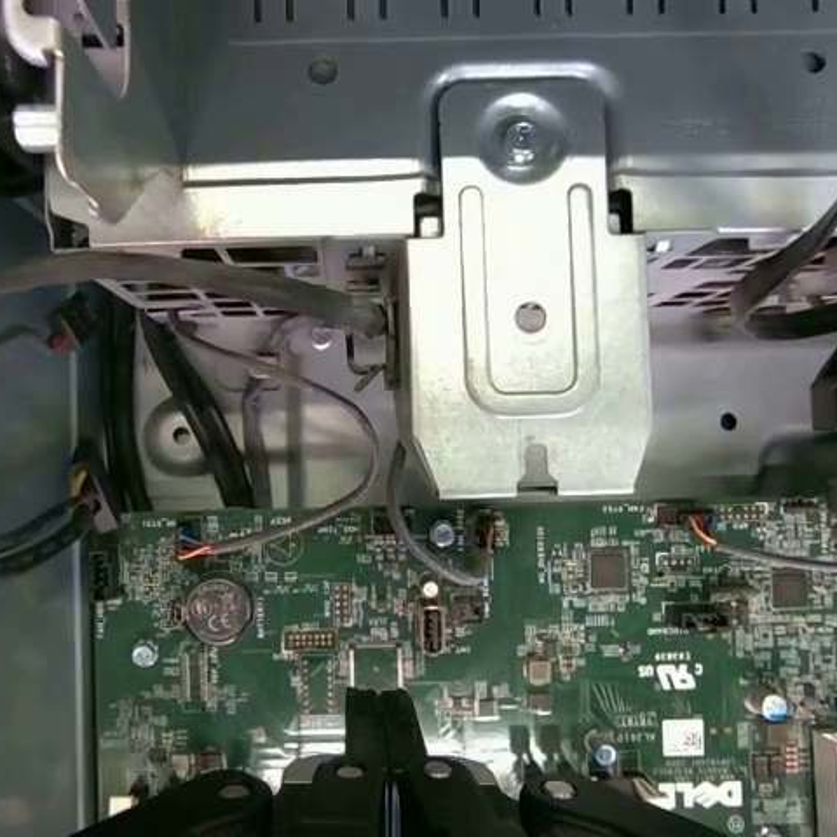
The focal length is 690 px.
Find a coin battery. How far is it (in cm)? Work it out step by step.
Pixel: (215, 607)
Opposite edges: (195, 637), (243, 579)
Apparent span = sqrt((243 - 195)^2 + (637 - 579)^2) = 75 px
Physical span: about 2.3 cm
Distance = focal length * physical span / apparent span = 690 * 2.3 / 75 = 21.2 cm
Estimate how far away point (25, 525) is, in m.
0.164
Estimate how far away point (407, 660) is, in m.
0.216
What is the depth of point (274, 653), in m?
0.216
